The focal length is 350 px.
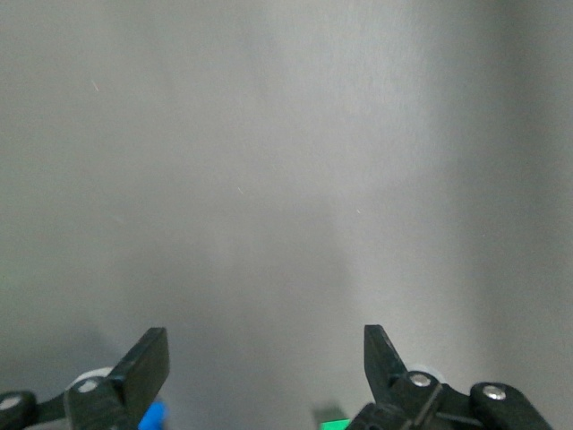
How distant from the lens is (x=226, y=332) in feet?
1.402

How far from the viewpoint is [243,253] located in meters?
0.407

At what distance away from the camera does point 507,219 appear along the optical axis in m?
0.356

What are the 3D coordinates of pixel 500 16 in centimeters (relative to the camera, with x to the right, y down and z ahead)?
(20.1, -19.2, 32.7)

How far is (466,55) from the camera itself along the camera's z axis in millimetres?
337

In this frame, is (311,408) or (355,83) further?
(311,408)

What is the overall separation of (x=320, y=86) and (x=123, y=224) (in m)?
0.286

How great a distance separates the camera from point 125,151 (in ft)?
1.341

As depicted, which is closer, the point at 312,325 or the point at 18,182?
the point at 312,325

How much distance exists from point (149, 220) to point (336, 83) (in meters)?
0.268

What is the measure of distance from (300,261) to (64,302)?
1.062ft

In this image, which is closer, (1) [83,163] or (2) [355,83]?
(2) [355,83]

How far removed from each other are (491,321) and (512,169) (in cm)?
16.4

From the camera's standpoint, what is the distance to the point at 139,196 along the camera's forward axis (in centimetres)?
41.6

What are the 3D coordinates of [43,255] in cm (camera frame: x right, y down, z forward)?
(-32.2, 4.8, 45.0)

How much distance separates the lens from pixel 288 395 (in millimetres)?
428

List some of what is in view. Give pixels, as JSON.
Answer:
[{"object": "green cube", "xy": [333, 423]}]

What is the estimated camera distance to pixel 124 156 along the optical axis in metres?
0.410
